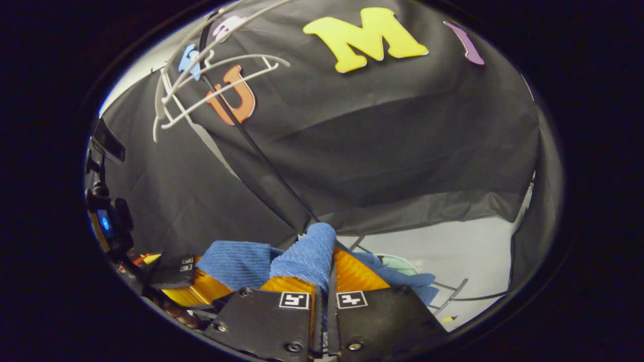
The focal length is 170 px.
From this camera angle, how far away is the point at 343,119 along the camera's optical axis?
0.546 m

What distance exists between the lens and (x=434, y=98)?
0.379 meters

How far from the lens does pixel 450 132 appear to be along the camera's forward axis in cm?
45.0

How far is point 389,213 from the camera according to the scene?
32.19 inches

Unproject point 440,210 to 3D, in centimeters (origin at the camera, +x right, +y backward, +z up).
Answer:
(63.2, -69.0, -16.0)

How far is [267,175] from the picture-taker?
0.728 metres

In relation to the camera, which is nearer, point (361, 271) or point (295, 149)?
point (361, 271)

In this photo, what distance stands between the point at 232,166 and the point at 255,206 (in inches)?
10.97

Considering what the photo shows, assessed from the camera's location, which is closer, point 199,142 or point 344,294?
point 344,294

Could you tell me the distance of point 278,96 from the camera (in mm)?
500

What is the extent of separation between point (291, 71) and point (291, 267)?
2.038ft

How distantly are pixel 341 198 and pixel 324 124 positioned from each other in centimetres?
46.5

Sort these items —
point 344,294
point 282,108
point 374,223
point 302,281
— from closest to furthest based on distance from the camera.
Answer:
point 344,294 → point 302,281 → point 282,108 → point 374,223

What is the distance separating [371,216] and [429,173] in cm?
41.7

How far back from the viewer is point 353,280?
0.276 ft

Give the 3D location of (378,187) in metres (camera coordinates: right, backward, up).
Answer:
(0.267, -0.756, -0.014)

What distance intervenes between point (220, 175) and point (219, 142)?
22.3 cm

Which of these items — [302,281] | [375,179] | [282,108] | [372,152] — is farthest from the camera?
[375,179]

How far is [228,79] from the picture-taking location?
416mm

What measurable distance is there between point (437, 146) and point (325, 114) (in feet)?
1.538

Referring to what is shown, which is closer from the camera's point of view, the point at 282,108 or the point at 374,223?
the point at 282,108

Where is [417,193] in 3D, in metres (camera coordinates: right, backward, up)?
(0.484, -0.730, -0.053)

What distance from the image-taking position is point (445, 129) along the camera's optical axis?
451 mm
